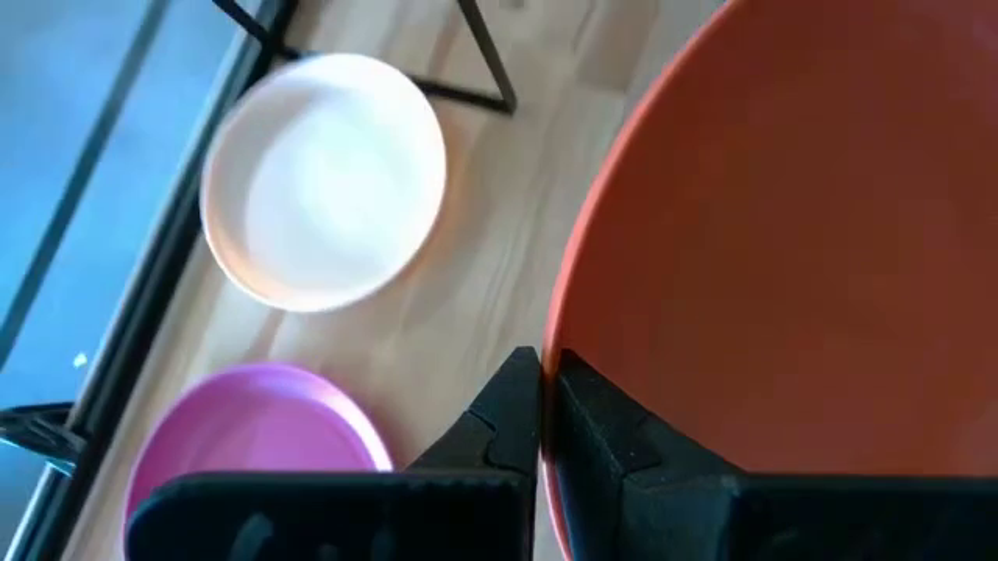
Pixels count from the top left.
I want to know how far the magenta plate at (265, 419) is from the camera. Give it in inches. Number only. 13.6
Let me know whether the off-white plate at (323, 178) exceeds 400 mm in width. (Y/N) N
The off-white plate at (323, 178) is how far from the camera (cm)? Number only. 37.4
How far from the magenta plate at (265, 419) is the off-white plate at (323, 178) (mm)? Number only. 177
